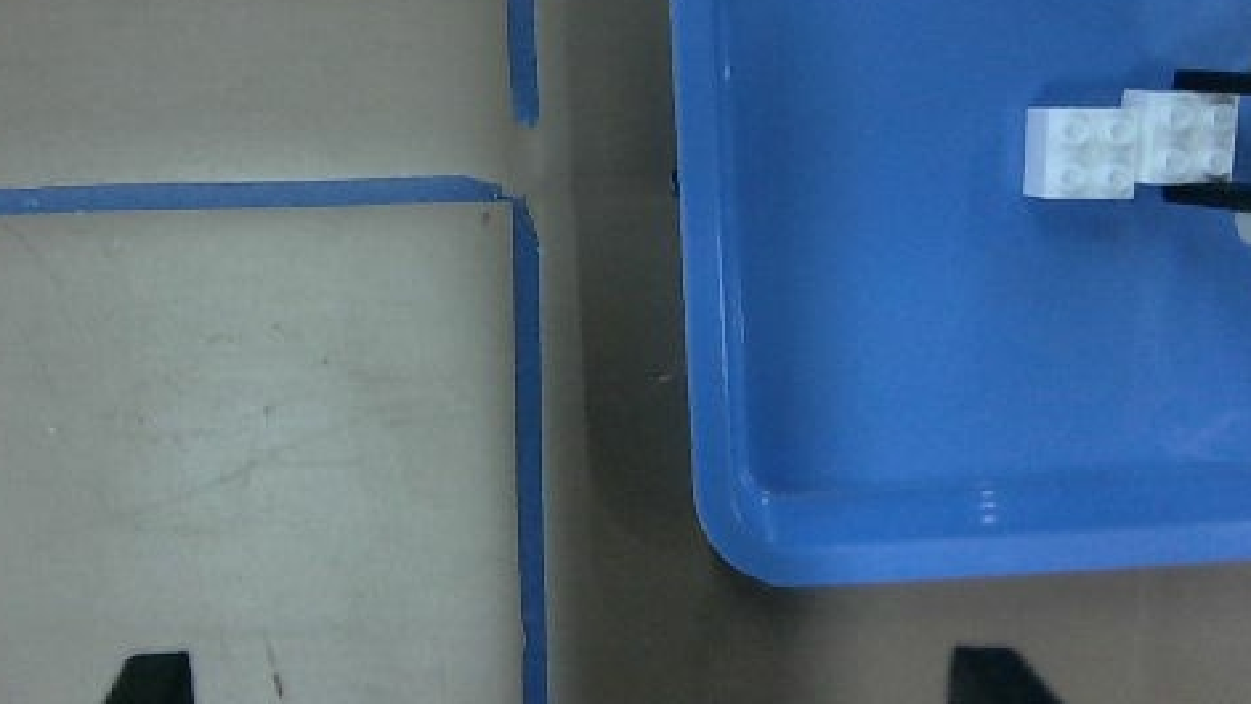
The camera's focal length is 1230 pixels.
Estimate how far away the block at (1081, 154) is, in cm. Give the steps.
True size ≈ 3.1 cm
Edge pixels: (1081, 110), (1081, 197)
Size in the image = 197 − 110 = 87 px
Distance from the camera = focal length × true size / size in the image = 1230 × 3.1 / 87 = 43.8 cm
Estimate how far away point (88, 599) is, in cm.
48.9
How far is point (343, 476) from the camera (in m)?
0.48
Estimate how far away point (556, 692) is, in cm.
48.9
